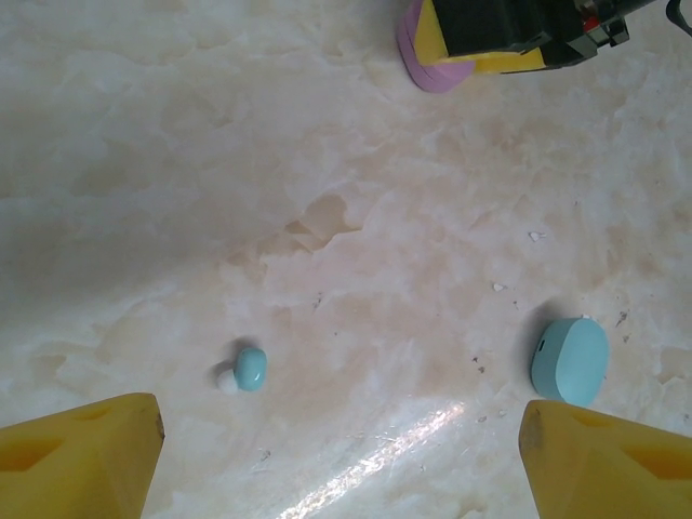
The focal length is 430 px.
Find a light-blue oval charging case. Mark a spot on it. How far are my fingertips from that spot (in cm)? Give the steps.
Where the fingertips would meet: at (342, 418), depth ~ 9.4 cm
Light-blue oval charging case: at (573, 351), depth ~ 27.0 cm
Ahead = object depth - fingertip depth = 27.0 - 9.4 = 17.6 cm
Right of the fingertips ~ 14.9 cm
Down from the fingertips ~ 2.3 cm
Straight-line distance = sqrt(ahead**2 + right**2 + down**2) = sqrt(17.6**2 + 14.9**2 + 2.3**2) = 23.2 cm
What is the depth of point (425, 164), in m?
0.28
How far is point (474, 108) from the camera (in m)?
0.30
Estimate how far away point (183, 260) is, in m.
0.21
